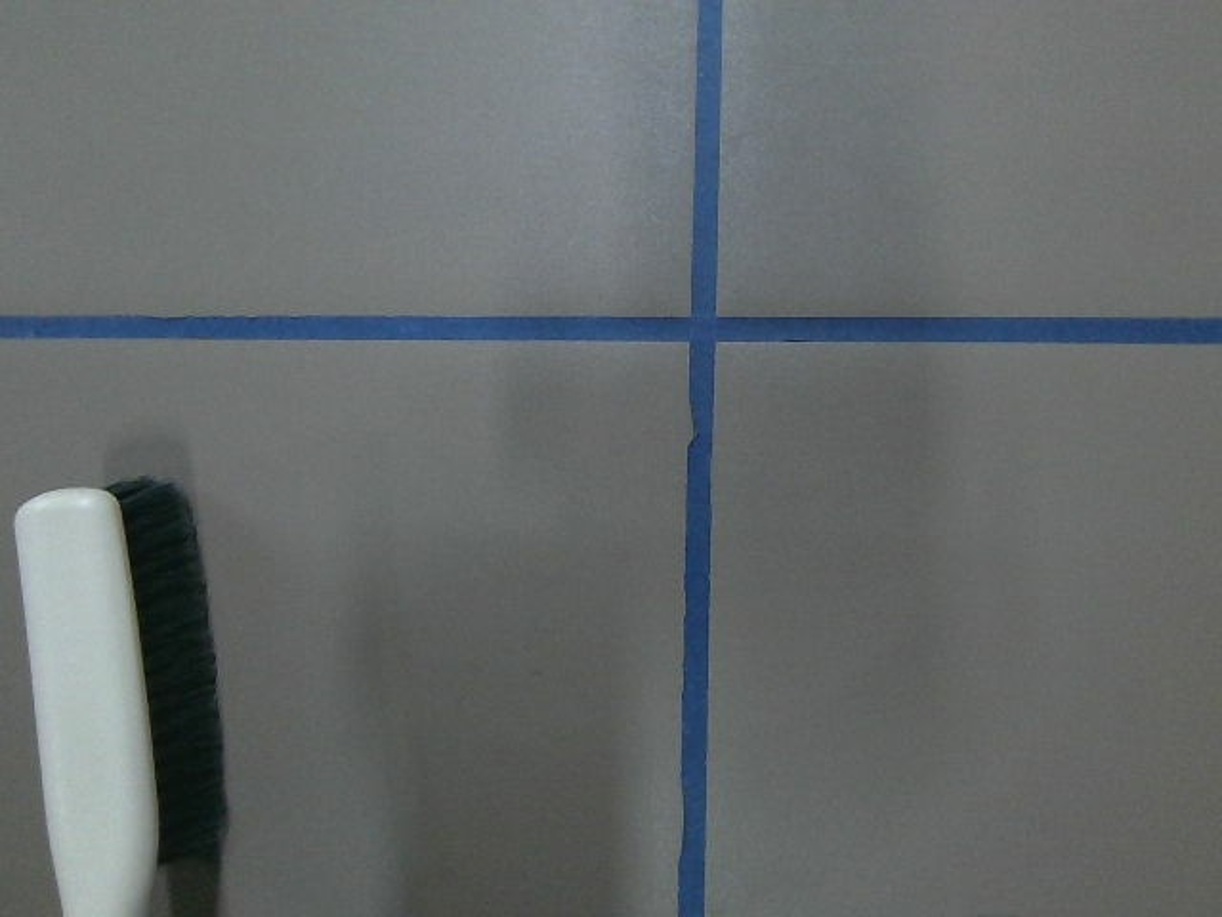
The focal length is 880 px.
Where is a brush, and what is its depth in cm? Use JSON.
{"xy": [107, 558], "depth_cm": 31.3}
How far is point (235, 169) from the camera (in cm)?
37.6
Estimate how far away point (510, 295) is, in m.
0.360
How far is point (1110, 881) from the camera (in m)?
0.322
